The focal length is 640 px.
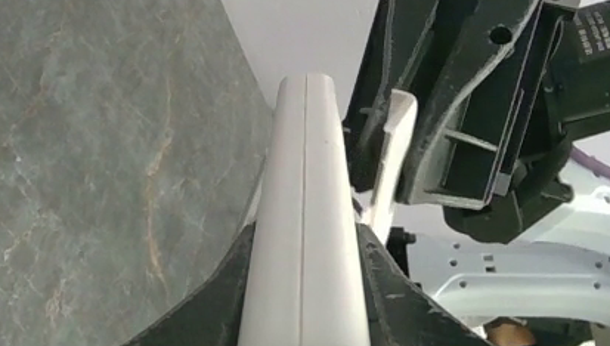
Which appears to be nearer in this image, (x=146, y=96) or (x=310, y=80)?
(x=310, y=80)

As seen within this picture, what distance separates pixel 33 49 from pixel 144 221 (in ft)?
0.456

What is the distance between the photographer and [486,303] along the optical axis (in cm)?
50.4

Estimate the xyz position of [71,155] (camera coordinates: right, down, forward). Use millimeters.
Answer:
(-144, -11, 398)

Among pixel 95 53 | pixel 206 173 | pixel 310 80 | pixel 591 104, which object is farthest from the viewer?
pixel 206 173

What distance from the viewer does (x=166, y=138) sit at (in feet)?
1.680

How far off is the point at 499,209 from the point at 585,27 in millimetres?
110

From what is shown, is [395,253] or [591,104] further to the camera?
[395,253]

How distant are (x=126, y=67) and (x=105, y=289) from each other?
173 millimetres

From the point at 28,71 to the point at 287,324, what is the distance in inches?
13.65

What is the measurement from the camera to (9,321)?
32.2 cm

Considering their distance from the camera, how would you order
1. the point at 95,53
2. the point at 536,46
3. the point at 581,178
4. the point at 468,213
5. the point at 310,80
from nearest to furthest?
the point at 310,80
the point at 536,46
the point at 468,213
the point at 581,178
the point at 95,53

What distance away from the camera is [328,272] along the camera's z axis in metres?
0.090

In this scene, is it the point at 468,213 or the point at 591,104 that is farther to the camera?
the point at 468,213

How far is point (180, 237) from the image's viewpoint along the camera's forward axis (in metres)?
0.500

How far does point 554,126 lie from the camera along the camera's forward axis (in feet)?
1.097

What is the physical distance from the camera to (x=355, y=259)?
0.096m

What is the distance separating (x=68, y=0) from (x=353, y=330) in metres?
0.407

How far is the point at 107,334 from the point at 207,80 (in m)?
0.296

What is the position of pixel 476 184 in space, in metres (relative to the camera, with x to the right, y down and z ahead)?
(0.066, 0.004, 0.244)

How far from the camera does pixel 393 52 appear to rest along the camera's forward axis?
221 mm

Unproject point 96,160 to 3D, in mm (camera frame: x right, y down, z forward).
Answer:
(-136, -8, 420)

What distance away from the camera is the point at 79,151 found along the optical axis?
0.405 m
